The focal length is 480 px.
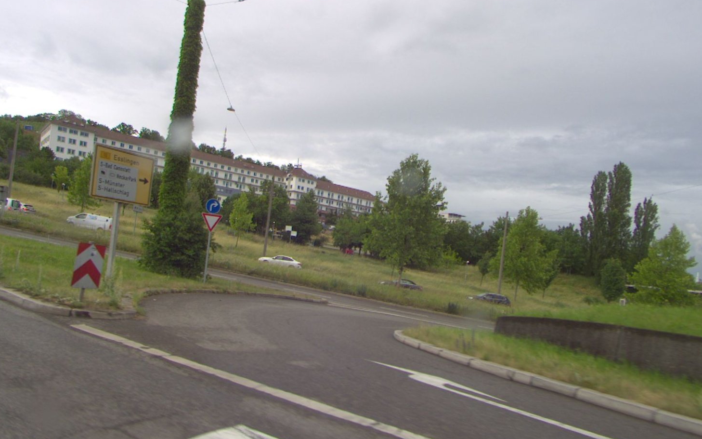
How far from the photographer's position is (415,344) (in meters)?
11.1

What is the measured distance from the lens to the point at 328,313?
18071 mm

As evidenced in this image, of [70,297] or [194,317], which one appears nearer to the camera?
[70,297]

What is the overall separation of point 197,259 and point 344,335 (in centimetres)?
1079

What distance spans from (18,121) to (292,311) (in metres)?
57.6

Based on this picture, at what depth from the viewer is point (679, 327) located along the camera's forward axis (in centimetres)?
915

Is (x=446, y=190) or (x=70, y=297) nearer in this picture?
(x=70, y=297)

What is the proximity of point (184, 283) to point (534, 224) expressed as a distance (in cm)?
5140

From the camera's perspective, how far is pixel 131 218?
7522 centimetres

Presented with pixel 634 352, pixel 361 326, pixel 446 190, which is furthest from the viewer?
pixel 446 190

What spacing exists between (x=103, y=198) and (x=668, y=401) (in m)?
13.9

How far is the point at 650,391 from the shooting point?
7266 mm

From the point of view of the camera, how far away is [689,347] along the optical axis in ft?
26.5

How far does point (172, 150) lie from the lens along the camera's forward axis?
67.2ft

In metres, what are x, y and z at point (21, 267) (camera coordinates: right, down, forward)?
(-8.11, 1.12, 11.19)

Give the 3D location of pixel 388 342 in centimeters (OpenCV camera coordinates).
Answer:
(90, 284, 1136)

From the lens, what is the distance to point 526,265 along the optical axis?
57.9 metres

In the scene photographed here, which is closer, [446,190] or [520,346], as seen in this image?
[520,346]

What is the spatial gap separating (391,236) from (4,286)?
2840 centimetres

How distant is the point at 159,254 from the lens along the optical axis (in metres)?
18.9

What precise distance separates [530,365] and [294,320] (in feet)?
20.8

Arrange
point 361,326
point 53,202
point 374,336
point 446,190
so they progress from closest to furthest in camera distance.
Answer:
point 374,336 → point 361,326 → point 446,190 → point 53,202

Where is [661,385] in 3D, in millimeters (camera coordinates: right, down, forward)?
(4780, 2466, 7507)
